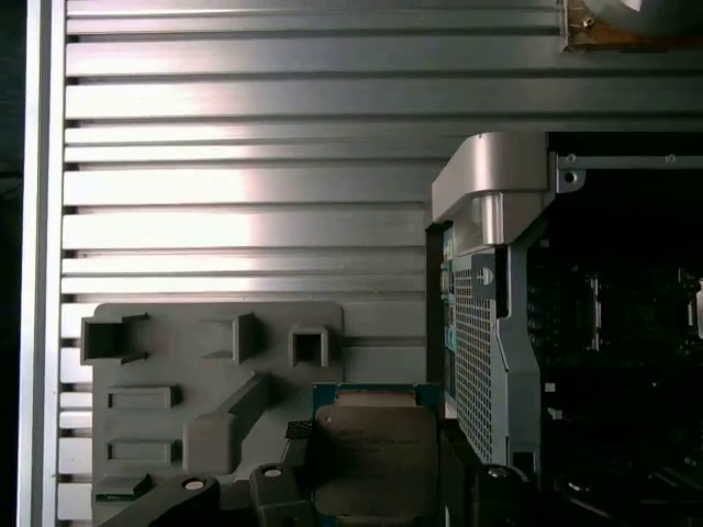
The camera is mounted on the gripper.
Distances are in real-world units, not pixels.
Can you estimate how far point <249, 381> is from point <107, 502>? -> approx. 15.5 centimetres
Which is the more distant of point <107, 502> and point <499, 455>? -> point <107, 502>
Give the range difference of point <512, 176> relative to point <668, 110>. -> approx. -17.0 centimetres
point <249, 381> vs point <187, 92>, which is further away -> point <187, 92>
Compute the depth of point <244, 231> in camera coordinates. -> approx. 38.8 centimetres
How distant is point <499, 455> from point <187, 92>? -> approx. 38.1 centimetres
